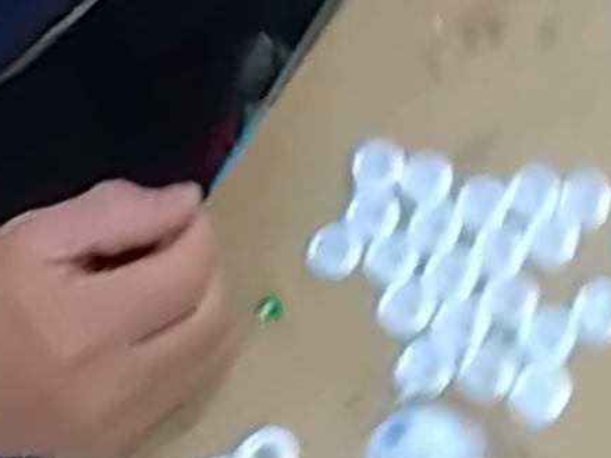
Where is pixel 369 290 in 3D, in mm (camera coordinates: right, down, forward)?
(28, 26, 462)

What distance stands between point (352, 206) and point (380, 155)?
0.026 metres

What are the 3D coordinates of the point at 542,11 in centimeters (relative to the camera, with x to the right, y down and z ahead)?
(11.4, -10.5, 50.0)

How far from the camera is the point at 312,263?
0.472 m

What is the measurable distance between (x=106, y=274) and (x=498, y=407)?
0.529 feet

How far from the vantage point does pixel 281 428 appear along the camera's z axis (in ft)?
1.480

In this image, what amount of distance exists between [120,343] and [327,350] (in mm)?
97

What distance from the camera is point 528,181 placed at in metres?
0.460

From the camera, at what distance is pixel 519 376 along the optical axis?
1.406ft

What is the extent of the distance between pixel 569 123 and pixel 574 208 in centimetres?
6.0

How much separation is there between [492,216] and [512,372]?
0.237 feet

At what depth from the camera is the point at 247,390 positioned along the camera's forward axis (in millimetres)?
468

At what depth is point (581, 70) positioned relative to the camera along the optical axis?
0.488m

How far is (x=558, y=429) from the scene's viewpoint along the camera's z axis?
423mm

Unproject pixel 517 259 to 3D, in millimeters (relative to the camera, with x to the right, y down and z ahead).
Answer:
(91, 13, 452)

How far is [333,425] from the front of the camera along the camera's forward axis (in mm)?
451

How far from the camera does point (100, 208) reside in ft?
1.406
